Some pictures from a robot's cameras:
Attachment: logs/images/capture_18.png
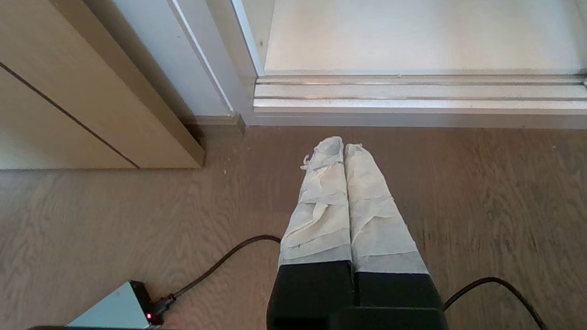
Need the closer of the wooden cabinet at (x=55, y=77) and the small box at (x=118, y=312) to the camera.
the wooden cabinet
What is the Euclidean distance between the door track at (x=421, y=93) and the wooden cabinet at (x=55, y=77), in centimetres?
69.8 centimetres
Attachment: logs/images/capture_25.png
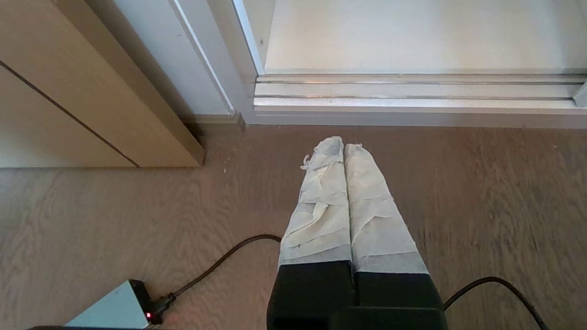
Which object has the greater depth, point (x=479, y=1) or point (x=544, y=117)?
point (x=479, y=1)
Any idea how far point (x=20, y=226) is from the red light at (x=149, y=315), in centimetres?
42.3 centimetres
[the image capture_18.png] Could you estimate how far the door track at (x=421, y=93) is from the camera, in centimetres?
76.6 centimetres
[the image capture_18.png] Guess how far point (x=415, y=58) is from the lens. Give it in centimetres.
80.5 centimetres
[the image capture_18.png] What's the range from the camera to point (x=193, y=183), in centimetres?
81.0 centimetres
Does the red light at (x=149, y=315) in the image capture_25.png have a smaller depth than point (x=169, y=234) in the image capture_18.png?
yes
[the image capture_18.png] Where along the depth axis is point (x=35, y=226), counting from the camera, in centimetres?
80.8 centimetres
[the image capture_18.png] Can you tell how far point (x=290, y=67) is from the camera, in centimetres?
83.6 centimetres
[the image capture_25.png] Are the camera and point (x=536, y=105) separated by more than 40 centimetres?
yes
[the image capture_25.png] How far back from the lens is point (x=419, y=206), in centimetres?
72.6 centimetres
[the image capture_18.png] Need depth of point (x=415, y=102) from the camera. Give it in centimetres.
75.9 centimetres
